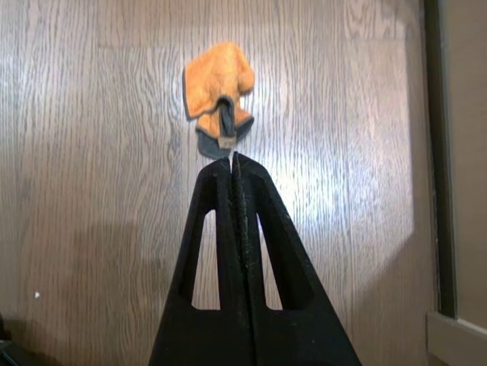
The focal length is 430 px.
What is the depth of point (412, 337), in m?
0.636
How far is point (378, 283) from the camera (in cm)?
64.3
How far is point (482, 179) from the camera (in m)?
0.529
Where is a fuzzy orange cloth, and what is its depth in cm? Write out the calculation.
Pixel: (218, 74)
Edge pixels: (185, 110), (253, 72)
Size in the image = √((253 − 185)² + (110 − 72)²) = 78 px
Physical size ≈ 11.6 cm
Distance = focal length × physical size / size in the image = 430 × 11.6 / 78 = 63.9 cm
